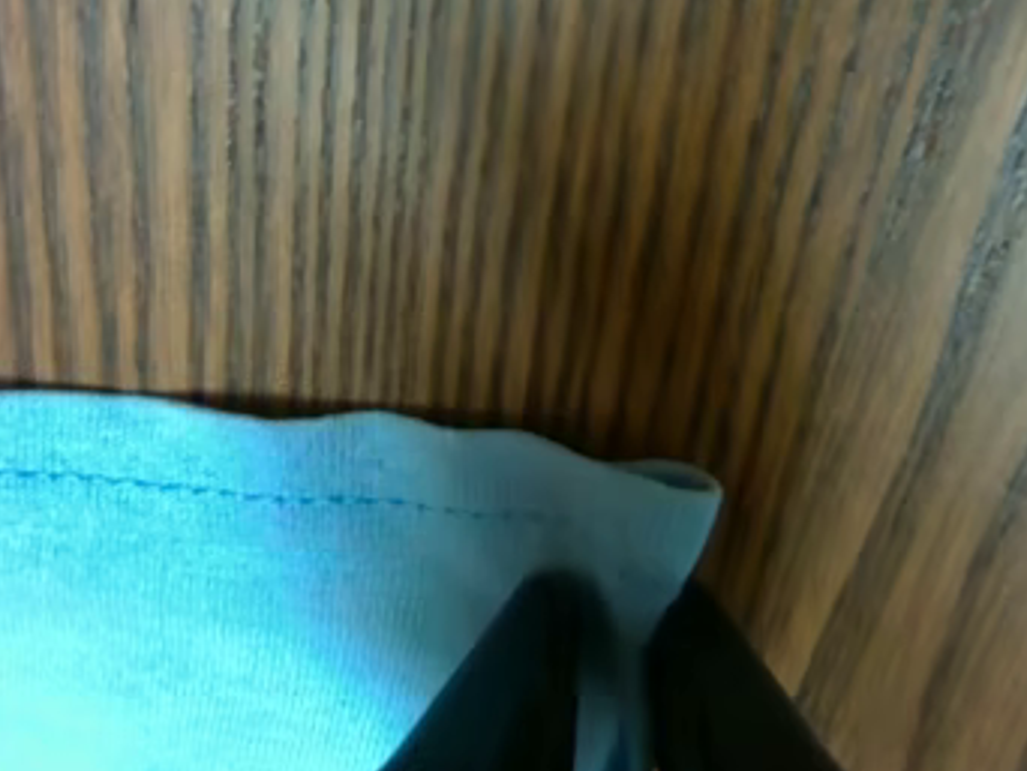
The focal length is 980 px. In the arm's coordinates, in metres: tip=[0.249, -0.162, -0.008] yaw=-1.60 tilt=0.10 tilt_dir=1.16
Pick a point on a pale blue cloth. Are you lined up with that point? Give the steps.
Pale blue cloth: pixel (34, 604)
Spot straight below the gripper: (608, 629)
Gap right in the image ≈ -0.062 m
Gap up in the image ≈ -0.005 m (as if seen from straight overhead; perspective puts the point's pixel above the landing spot)
Image right, in the arm's axes = (cos(yaw), sin(yaw)) = (cos(-1.60), sin(-1.60)) = (-0.029, -1.000)
Image up, in the arm's axes = (-sin(yaw), cos(yaw)) = (1.000, -0.029)
Move = gap right · image right + gap up · image up = -0.062 · (-0.029, -1.000) + (-0.005) · (1.000, -0.029) = (-0.003, 0.062) m
Goal = tip + move = (0.249, -0.162) + (-0.003, 0.062) = (0.246, -0.100) m
Length of the move = √((-0.003)² + 0.062²) = 0.062 m
Lined up (within 0.02 m)? 0.062 ≥ 0.02, so no
